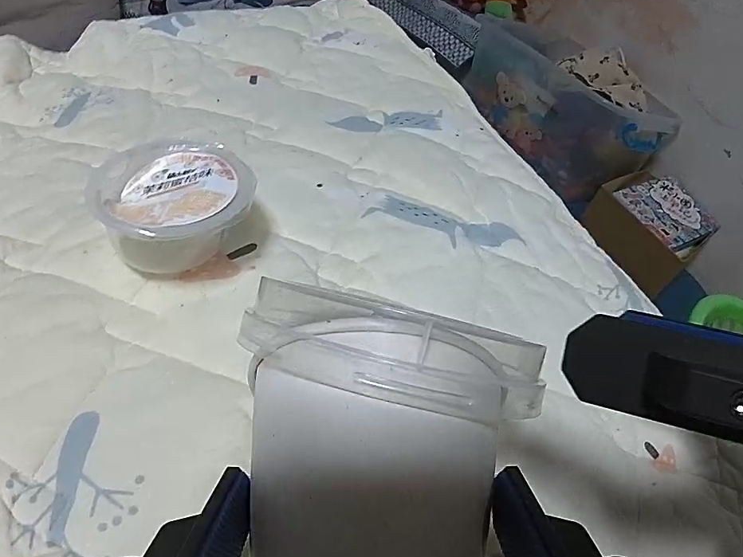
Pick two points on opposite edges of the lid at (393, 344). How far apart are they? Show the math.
Real span: about 2.0 cm
Opposite edges: (385, 399), (400, 306)
Apparent span = sqrt((400 - 385)^2 + (399 - 306)^2) = 94 px
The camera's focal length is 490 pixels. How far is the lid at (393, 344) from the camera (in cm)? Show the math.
Depth = focal length * real span / apparent span = 490 * 2.0 / 94 = 10.4 cm
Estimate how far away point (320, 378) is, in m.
0.10
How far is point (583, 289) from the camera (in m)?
0.25
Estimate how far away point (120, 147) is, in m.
0.24
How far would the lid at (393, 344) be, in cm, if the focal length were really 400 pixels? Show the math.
Depth = focal length * real span / apparent span = 400 * 2.0 / 94 = 8.5 cm
